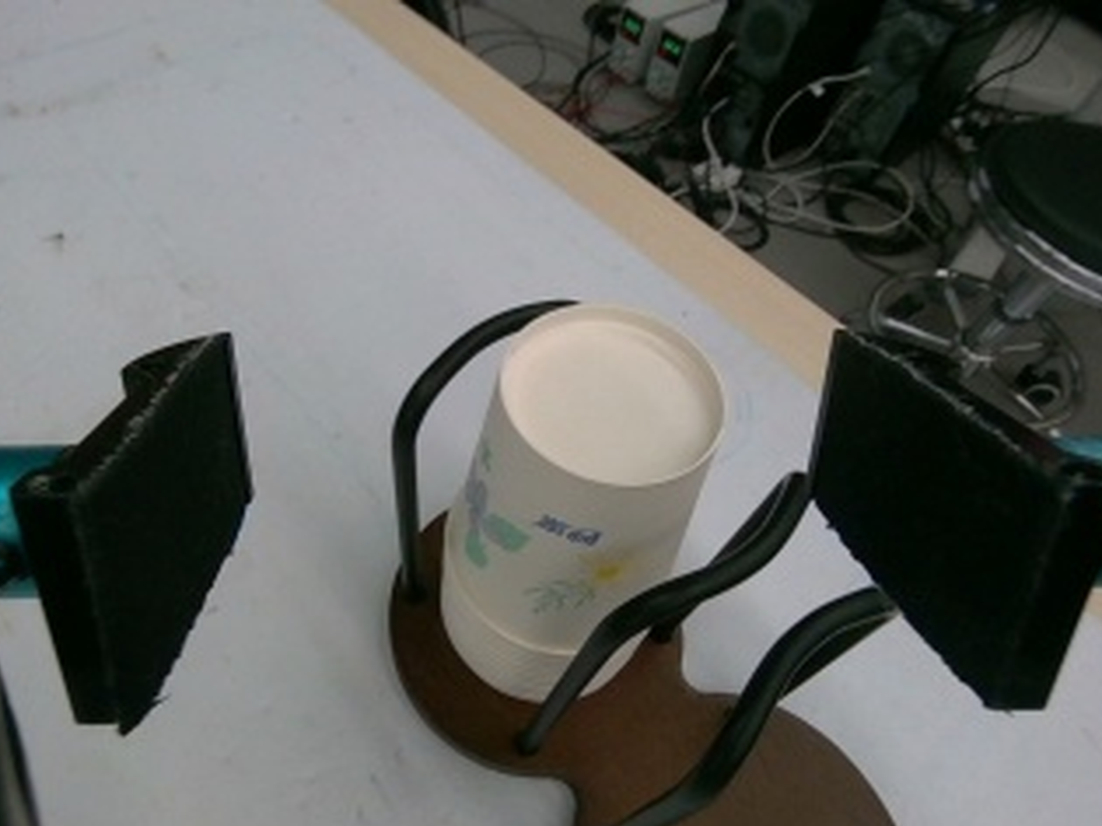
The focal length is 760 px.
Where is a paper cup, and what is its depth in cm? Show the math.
Position in the image: (568, 516)
Edge pixels: (473, 467), (677, 541)
Apparent span = sqrt((677 - 473)**2 + (541 - 467)**2) = 217 px
Physical span ~ 5.3 cm
Depth = focal length * physical span / apparent span = 760 * 5.3 / 217 = 18.6 cm
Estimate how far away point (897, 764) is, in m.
0.267
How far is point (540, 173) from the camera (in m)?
0.471
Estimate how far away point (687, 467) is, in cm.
16.5
